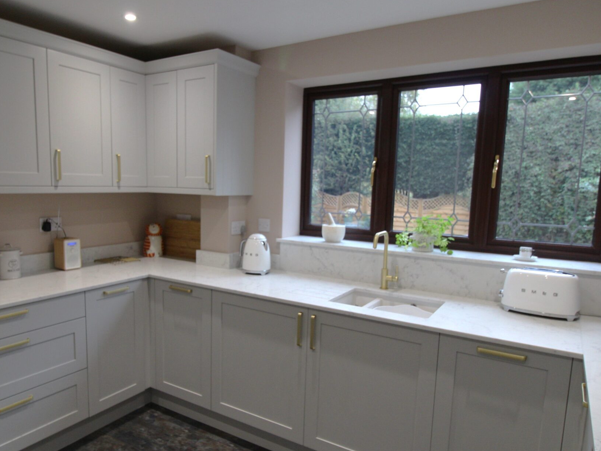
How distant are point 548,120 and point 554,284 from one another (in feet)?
3.19

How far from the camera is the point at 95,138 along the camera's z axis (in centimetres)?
287

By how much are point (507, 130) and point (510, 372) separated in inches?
57.0

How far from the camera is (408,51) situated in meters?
2.70

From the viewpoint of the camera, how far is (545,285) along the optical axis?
2.17 meters

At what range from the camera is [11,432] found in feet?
7.00

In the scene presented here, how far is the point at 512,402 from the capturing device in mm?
1856

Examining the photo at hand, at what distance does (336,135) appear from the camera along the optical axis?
322 cm

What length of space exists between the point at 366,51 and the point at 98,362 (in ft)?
8.00

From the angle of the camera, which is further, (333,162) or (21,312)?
(333,162)

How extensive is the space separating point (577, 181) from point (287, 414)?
1996 mm

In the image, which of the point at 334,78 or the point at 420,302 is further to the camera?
the point at 334,78

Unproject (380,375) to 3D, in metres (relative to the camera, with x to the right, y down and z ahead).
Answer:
(0.37, 0.71, 2.13)

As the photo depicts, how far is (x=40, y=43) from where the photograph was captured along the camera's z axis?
8.26 ft

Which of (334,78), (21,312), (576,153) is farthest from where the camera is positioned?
(334,78)

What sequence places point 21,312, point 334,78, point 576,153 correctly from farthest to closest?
point 334,78 → point 576,153 → point 21,312

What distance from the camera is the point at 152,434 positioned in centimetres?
266

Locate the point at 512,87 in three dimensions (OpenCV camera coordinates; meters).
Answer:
(1.18, -0.77, 2.68)

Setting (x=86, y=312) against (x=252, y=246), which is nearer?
(x=86, y=312)

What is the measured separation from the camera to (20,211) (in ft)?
9.13

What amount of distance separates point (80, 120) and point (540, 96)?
2.67 m

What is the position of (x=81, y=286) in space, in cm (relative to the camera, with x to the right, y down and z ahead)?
(-124, 34, 248)

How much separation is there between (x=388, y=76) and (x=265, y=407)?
213 cm
